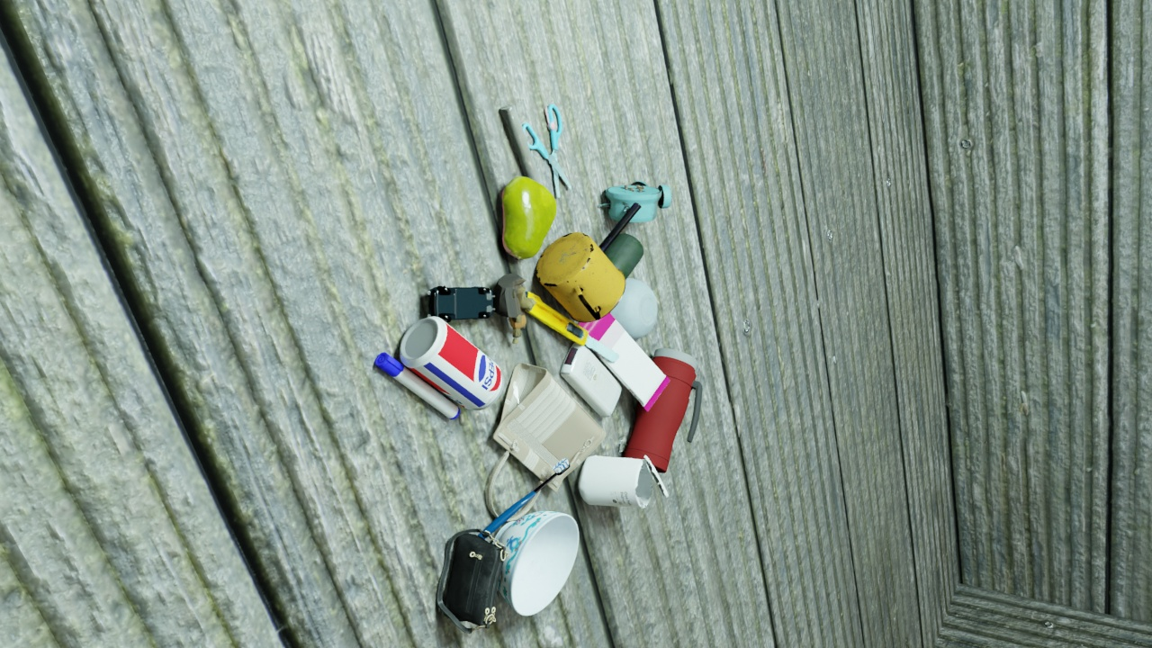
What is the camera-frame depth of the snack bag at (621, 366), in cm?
132.1
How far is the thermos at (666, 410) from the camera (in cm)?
139.6
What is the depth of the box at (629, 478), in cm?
128.0
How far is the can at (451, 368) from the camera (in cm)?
102.4
